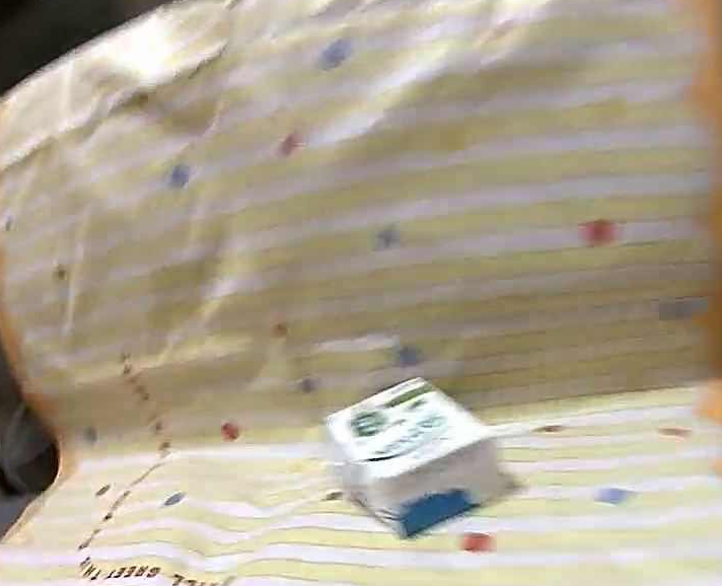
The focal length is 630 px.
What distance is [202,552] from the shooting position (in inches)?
13.76

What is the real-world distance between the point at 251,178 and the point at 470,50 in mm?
155

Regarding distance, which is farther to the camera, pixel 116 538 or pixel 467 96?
pixel 116 538

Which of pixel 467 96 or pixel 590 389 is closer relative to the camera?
pixel 467 96

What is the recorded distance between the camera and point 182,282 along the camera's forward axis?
44.7cm

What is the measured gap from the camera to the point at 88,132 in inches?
17.91

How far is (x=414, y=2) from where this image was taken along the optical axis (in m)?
0.358

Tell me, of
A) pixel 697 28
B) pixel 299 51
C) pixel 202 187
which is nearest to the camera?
pixel 697 28

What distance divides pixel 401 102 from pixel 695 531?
0.285 m

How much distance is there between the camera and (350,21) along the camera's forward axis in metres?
0.369

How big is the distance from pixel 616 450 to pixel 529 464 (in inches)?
2.06

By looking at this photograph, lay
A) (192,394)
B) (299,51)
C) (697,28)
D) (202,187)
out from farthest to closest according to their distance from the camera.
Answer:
(192,394), (202,187), (299,51), (697,28)

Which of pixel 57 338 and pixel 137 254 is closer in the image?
pixel 137 254

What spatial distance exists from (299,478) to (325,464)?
0.020m

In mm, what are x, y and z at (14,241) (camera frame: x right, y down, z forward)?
(-307, -65, 495)

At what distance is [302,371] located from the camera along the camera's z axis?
0.435 meters

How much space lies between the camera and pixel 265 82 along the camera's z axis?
1.269ft

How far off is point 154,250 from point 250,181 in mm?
99

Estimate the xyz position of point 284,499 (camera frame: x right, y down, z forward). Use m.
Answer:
(-0.052, 0.128, 0.384)

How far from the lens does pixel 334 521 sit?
33.6 centimetres

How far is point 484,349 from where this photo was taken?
1.271ft

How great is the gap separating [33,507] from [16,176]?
0.292 metres

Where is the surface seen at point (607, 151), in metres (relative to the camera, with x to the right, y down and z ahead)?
(0.132, -0.086, 0.329)
